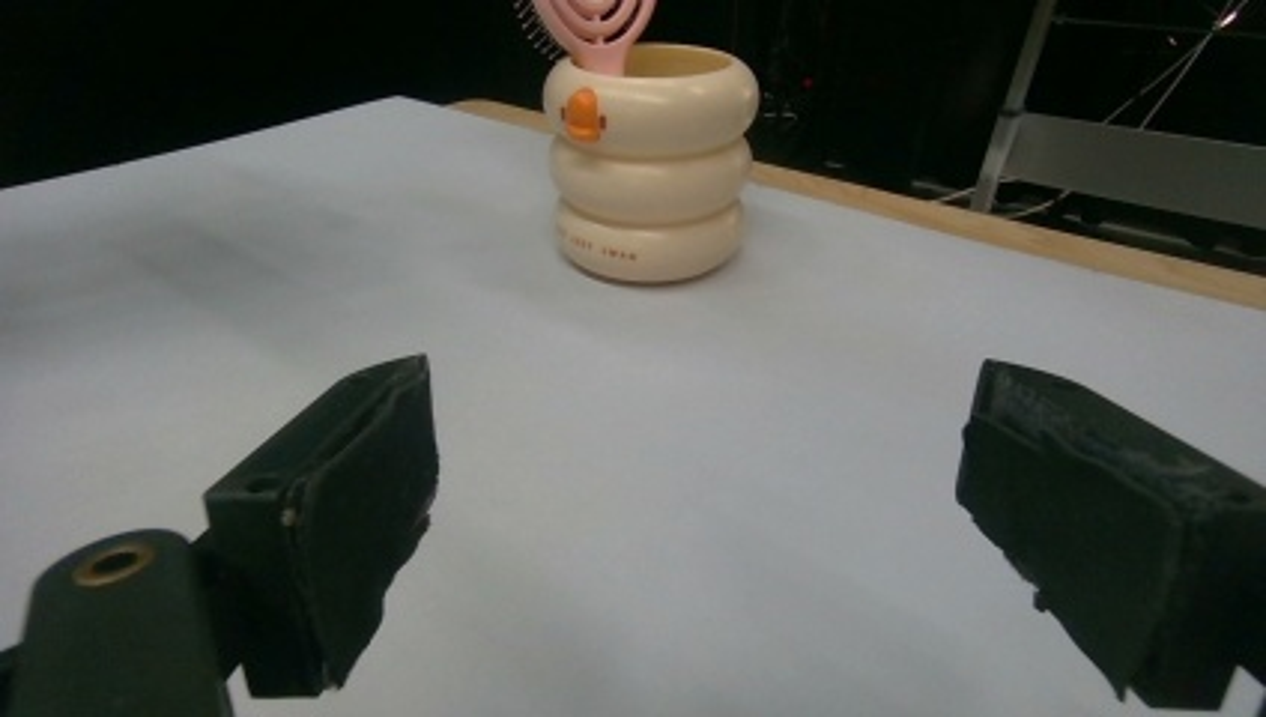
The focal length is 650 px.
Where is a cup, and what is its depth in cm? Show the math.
Pixel: (652, 165)
Edges: (550, 164), (750, 164)
Span in the image = 750 - 550 = 200 px
Actual span ~ 9.7 cm
Distance = focal length * actual span / span in the image = 650 * 9.7 / 200 = 31.5 cm
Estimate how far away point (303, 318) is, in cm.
30.6
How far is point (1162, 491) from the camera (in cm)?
6.2
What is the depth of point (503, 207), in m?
0.411
